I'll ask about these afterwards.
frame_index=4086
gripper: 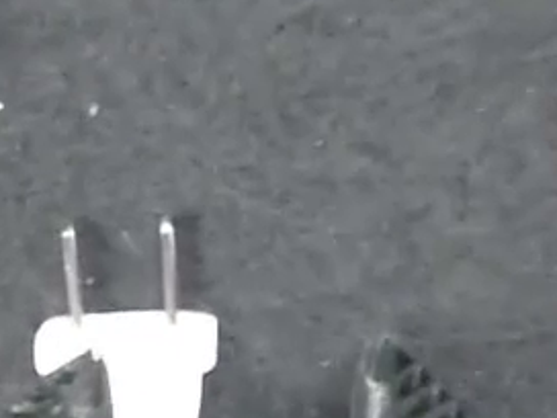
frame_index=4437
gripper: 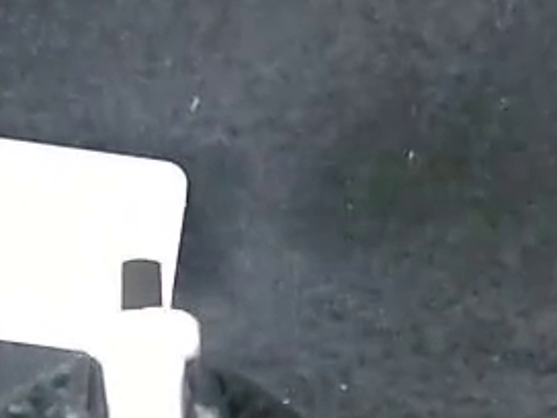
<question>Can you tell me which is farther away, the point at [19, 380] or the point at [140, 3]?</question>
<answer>The point at [19, 380] is the farther one.</answer>
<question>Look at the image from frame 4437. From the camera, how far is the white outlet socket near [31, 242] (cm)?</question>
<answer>The depth is 14.2 cm.</answer>
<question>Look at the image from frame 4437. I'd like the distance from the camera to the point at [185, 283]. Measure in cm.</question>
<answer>Approximately 16.9 cm.</answer>
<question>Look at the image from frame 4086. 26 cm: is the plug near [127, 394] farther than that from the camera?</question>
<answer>No.</answer>
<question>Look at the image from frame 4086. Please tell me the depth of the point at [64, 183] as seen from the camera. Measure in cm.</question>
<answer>Maybe 11.8 cm.</answer>
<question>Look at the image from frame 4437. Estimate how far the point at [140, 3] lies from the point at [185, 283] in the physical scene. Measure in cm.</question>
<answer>roughly 5.3 cm</answer>
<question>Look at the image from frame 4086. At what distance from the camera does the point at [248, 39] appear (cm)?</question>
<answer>11.7 cm from the camera.</answer>
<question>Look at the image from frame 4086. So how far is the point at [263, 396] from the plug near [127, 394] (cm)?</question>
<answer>About 2.1 cm apart.</answer>
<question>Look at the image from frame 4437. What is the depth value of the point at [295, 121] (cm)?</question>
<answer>It's 15.4 cm away.</answer>
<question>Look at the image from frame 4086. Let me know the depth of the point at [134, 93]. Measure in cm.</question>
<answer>11.6 cm or so.</answer>
